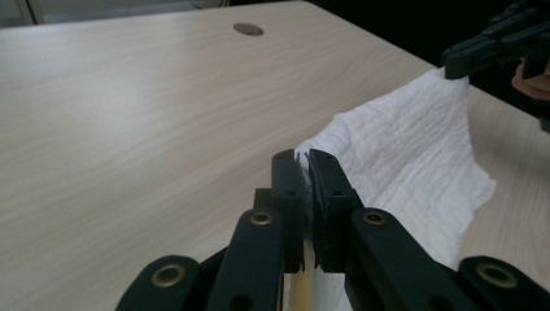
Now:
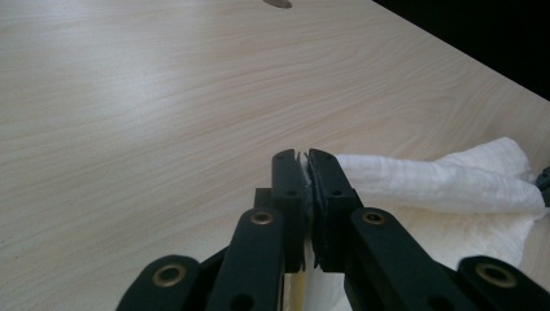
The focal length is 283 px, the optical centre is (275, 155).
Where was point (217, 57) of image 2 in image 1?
[195, 94]
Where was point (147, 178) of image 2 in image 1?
[138, 221]
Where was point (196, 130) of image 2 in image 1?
[180, 169]
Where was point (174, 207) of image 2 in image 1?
[165, 247]
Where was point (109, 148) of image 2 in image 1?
[101, 197]
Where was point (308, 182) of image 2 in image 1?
on the gripper
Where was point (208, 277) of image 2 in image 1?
on the gripper
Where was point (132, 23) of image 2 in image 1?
[113, 69]
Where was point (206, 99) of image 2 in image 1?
[188, 137]
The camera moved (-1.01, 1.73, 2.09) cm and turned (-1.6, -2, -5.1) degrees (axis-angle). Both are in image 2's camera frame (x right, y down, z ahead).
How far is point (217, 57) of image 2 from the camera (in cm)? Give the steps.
Match in image 1: (195, 94)
Lens distortion: small
Without the rotation = (195, 94) rotated by (1.6, 2, 5.1) degrees = (211, 80)
Parallax in y = 80 - 57 = 23 px
Pixels from centre = 80 - 155 = -75 px
Depth = (focal length * move down - pixels from centre * move ahead) / parallax = (283 * 1.73 - (-75) * 2.09) / 23 = (489.59 - (-156.75)) / 23 = 646.34 / 23 = 28.1 cm
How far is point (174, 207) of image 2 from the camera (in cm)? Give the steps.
Match in image 1: (165, 247)
Lens distortion: small
Without the rotation = (165, 247) rotated by (1.6, 2, 5.1) degrees = (170, 228)
Parallax in y = 228 - 207 = 21 px
Pixels from centre = 228 - 155 = 73 px
Depth = (focal length * move down - pixels from centre * move ahead) / parallax = (283 * 1.73 - 73 * 2.09) / 21 = (489.59 - 152.57) / 21 = 337.02 / 21 = 16.0 cm
